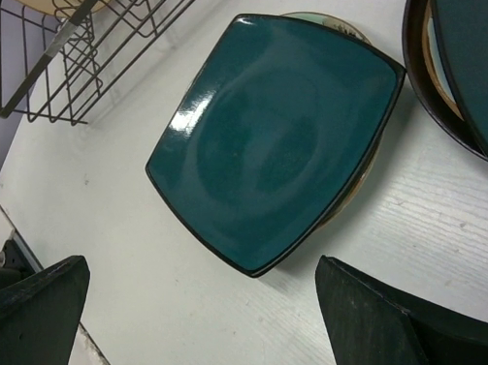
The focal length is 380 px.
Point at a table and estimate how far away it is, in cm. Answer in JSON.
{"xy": [203, 358], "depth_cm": 32.0}
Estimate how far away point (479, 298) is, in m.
0.21
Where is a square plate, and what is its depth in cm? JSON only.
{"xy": [280, 139], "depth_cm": 28.5}
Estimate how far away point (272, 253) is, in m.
0.26
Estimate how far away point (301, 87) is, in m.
0.28
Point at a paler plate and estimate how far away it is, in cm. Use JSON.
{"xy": [331, 23], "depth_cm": 28.0}
